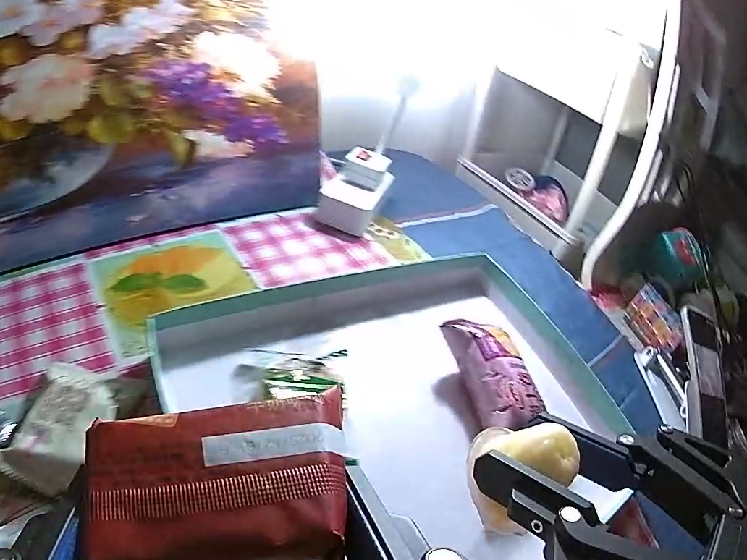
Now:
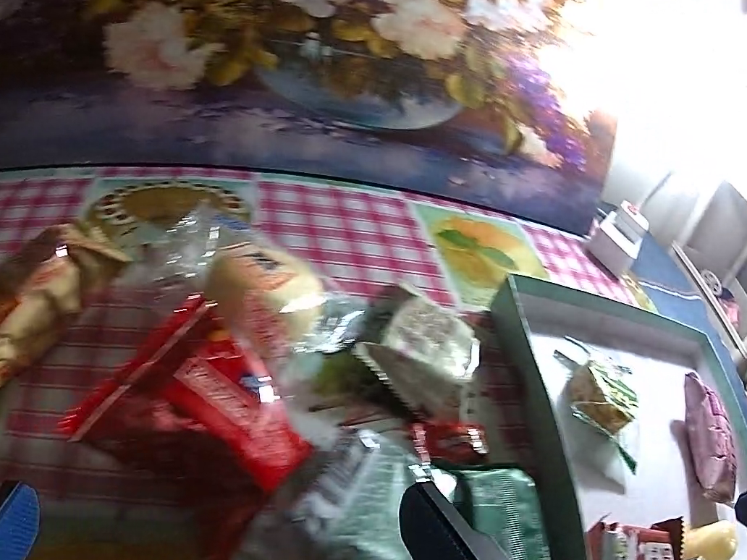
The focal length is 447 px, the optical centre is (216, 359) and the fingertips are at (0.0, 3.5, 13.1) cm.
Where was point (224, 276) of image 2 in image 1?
out of view
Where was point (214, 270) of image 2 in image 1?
out of view
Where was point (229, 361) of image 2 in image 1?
out of view
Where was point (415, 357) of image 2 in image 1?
[40, 450]
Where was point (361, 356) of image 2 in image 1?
out of view
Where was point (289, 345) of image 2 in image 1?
out of view
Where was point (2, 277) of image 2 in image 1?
out of view
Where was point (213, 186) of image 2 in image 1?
out of view
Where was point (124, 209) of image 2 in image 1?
out of view
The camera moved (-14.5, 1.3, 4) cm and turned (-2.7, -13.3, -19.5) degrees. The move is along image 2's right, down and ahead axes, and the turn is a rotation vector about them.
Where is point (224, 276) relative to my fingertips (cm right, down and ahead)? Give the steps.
Match in image 1: out of view, so can't triangulate
Estimated depth ≈ 18.9 cm
Right of the camera = (x - centre x) · depth / focal length = (224 - 216) · 18.9 / 447 = 0.3 cm
Down from the camera = (y - centre y) · depth / focal length = (276 - 359) · 18.9 / 447 = -3.5 cm
Offset = (right, down, depth) - fingertips = (0.3, -3.5, 18.9) - (0.0, 3.5, 13.1) = (0.3, -7.0, 5.8) cm
Would the fingertips close on that exact spot? no
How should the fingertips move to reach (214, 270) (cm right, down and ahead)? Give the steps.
Match in image 1: out of view, so can't triangulate
Estimated depth ≈ 19.1 cm
Right of the camera = (x - centre x) · depth / focal length = (214 - 216) · 19.1 / 447 = -0.1 cm
Down from the camera = (y - centre y) · depth / focal length = (270 - 359) · 19.1 / 447 = -3.8 cm
Offset = (right, down, depth) - fingertips = (-0.1, -3.8, 19.1) - (0.0, 3.5, 13.1) = (-0.1, -7.3, 6.0) cm
Would the fingertips close on that exact spot? no
